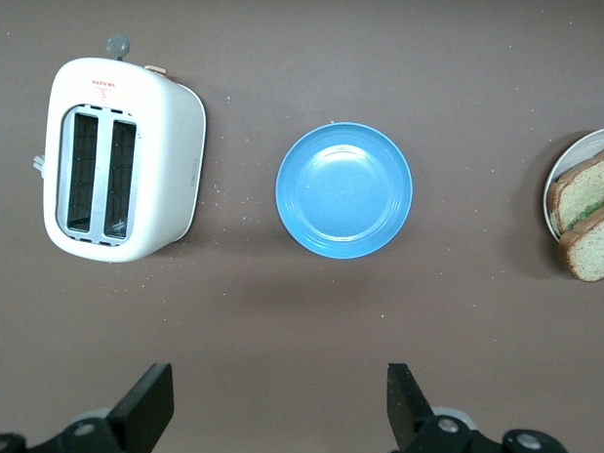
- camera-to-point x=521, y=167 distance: 0.564 meters
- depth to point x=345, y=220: 0.573 meters
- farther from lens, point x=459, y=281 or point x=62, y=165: point x=459, y=281
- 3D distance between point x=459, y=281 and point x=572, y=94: 0.319 meters
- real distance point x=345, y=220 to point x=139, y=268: 0.334 meters
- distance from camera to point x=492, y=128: 0.554 meters
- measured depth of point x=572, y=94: 0.544 meters
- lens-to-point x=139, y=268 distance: 0.598 meters
